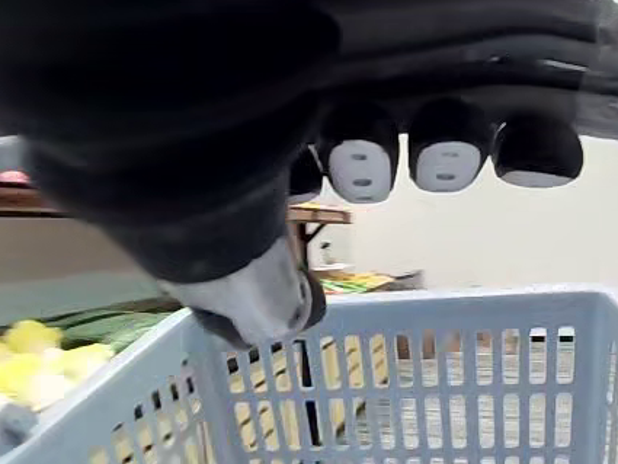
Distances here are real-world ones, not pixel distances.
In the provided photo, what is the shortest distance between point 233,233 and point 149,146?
0.066 feet

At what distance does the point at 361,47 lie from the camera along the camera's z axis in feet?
0.26

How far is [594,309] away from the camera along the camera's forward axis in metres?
0.24

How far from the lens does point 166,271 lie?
0.08m

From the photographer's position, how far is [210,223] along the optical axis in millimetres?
69

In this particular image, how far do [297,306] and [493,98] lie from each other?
0.205 ft

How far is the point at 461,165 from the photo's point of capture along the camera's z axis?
0.09 metres

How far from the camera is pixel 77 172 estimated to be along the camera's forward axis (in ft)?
0.21

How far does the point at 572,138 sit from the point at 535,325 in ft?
0.67

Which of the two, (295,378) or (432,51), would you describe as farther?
(295,378)

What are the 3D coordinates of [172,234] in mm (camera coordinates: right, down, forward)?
(-21, 0, 70)

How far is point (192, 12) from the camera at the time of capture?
0.166 ft

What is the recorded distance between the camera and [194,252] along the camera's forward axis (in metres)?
0.07

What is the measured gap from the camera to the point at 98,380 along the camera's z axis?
0.21 metres

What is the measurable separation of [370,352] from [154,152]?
0.25 meters

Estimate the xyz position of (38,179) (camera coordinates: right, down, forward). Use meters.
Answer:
(-0.037, -0.007, 0.065)

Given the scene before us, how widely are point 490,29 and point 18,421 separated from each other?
206mm

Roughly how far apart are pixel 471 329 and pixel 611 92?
0.705 ft

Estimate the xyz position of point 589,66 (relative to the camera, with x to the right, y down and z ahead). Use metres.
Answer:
(0.053, -0.031, 0.076)

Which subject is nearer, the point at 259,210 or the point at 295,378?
the point at 259,210

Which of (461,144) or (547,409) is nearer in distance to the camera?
(461,144)
